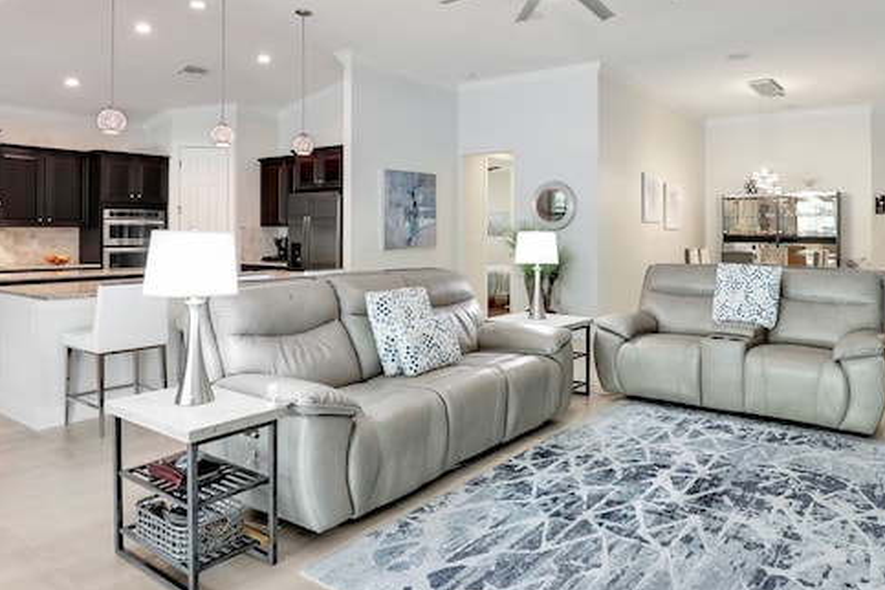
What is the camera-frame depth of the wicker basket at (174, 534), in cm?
249.6
